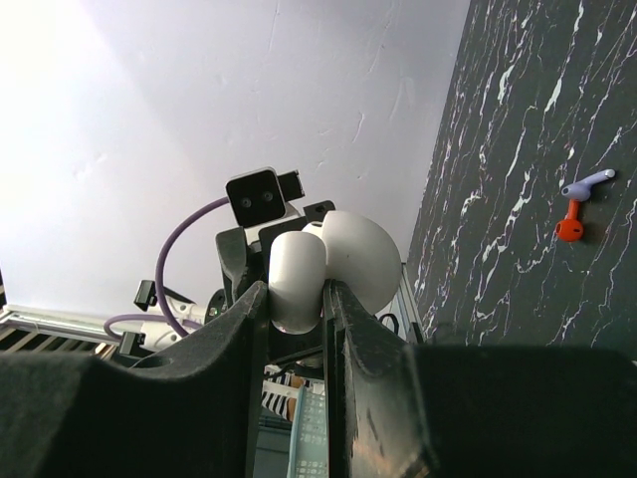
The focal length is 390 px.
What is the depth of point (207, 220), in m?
0.836
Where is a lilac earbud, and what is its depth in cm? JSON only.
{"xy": [578, 191], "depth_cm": 25.7}
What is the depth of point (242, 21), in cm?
69.3
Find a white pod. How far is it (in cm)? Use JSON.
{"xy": [297, 253], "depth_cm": 13.3}
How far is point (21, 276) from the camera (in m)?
0.935
